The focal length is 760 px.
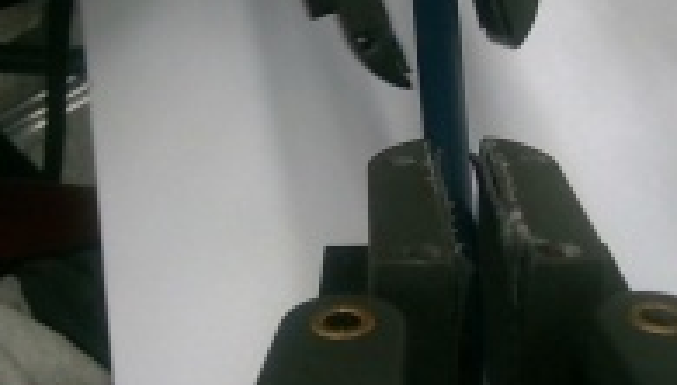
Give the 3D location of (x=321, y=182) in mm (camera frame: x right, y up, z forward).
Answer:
(-5, 3, 250)

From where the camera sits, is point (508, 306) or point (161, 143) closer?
point (508, 306)

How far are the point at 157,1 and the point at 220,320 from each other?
155 millimetres

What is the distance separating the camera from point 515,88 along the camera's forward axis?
231 millimetres

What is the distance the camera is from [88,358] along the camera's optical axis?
31.0cm

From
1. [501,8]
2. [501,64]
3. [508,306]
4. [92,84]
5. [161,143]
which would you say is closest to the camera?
[508,306]

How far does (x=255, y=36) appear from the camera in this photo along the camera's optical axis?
295 mm

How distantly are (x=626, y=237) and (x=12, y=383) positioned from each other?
234 mm

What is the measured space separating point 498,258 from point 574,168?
0.13 m

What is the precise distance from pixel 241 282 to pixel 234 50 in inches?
3.86

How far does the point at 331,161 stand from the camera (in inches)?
9.91

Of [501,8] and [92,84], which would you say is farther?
[92,84]

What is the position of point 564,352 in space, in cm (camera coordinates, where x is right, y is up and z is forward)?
(2.4, -1.7, 7.9)

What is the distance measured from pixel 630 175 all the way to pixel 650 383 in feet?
0.49

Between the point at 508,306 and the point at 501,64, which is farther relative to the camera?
the point at 501,64

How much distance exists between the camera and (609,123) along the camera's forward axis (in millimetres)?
212

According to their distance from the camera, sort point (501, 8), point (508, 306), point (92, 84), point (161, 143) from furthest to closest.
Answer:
point (92, 84), point (161, 143), point (501, 8), point (508, 306)

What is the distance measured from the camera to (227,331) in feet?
0.79

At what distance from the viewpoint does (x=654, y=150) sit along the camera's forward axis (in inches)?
7.96

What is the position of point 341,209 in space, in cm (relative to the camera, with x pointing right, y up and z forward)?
(0.2, -0.6, 24.1)

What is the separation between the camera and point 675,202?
7.60 inches

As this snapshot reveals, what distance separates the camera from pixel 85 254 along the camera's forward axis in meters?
0.39
